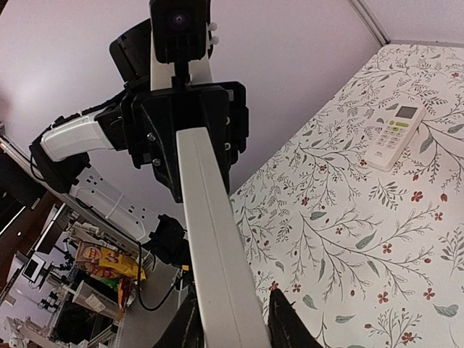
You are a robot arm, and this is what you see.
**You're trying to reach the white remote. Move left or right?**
right

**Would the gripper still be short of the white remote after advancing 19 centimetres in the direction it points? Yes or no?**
yes

